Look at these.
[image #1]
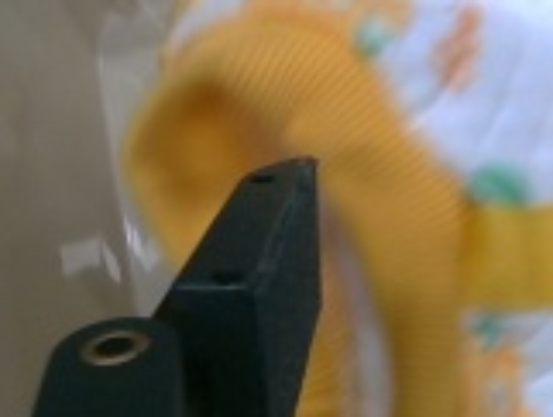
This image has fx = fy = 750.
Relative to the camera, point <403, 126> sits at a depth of 128 millimeters.
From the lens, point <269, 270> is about 78 millimeters away.
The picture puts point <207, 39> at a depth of 139 millimeters.
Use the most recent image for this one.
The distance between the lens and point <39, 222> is 159 millimeters.
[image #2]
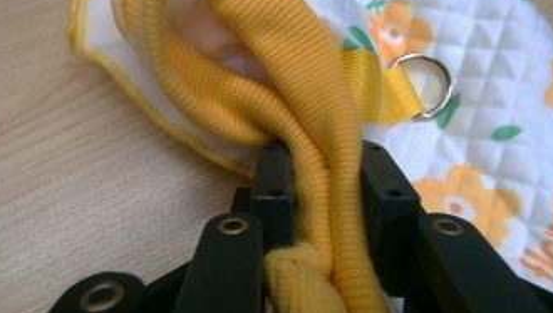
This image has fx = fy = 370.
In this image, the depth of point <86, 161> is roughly 120 millimeters.
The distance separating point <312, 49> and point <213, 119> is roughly 32 millimeters.
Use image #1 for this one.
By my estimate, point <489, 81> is 135 millimeters from the camera.
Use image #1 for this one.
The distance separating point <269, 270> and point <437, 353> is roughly 56 millimeters.
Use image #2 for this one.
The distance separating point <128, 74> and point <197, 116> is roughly 39 millimeters.
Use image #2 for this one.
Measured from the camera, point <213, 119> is 98 millimeters away.
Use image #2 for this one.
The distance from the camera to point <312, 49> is 89 millimeters.
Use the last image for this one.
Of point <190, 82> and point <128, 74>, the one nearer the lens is point <190, 82>.
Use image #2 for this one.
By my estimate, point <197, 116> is 98 millimeters from the camera.
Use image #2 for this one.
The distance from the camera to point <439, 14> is 151 millimeters.
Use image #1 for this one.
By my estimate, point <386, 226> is 125 millimeters from the camera.
